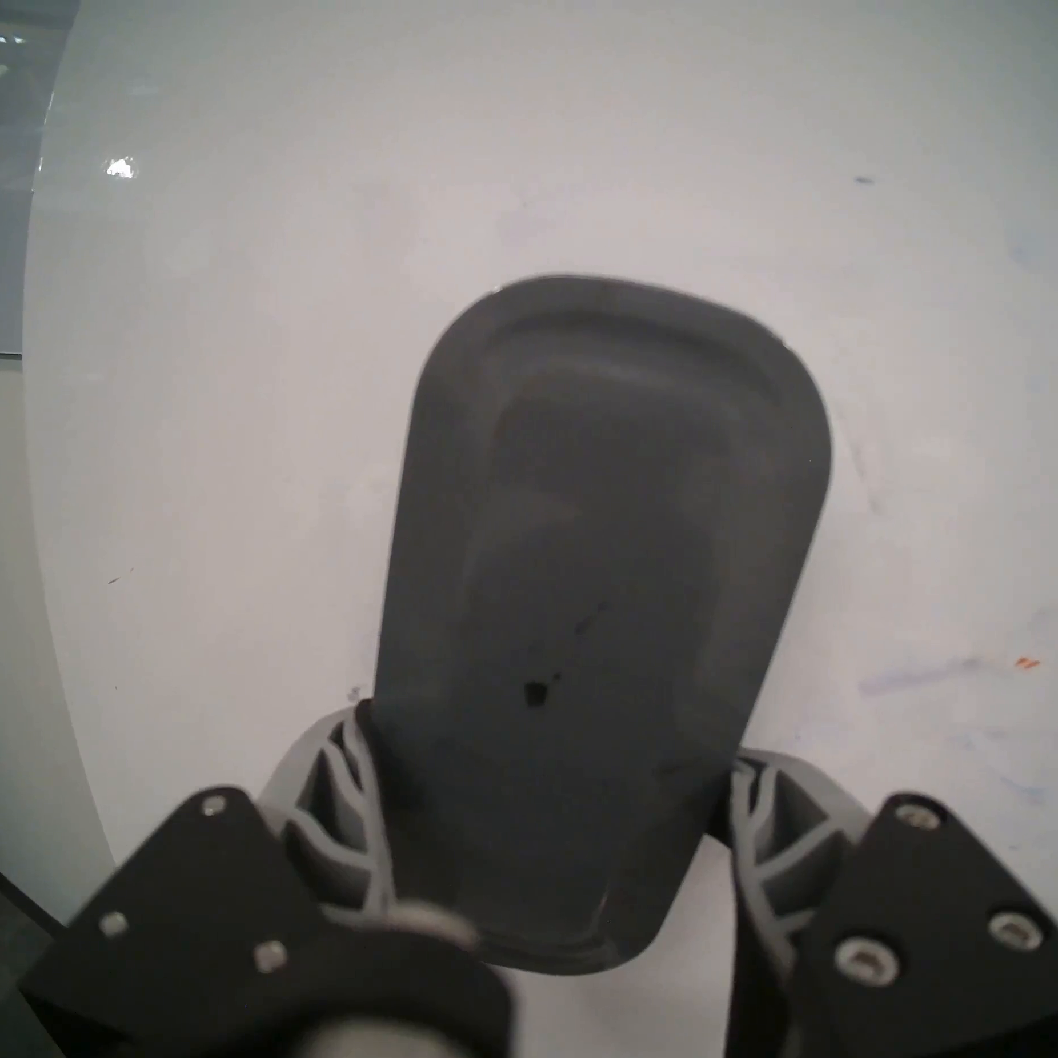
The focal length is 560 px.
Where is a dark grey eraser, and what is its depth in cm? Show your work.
Location: (604, 601)
Opposite edges: (389, 564), (761, 685)
Apparent size = √((761 − 389)² + (685 − 564)²) = 391 px
True size ≈ 6.5 cm
Depth = focal length × true size ÷ apparent size = 560 × 6.5 ÷ 391 = 9.3 cm
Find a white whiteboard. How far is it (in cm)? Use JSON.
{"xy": [951, 316], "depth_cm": 7.9}
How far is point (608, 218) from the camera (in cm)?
8.5
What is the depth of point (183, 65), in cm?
8.9
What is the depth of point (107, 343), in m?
0.110
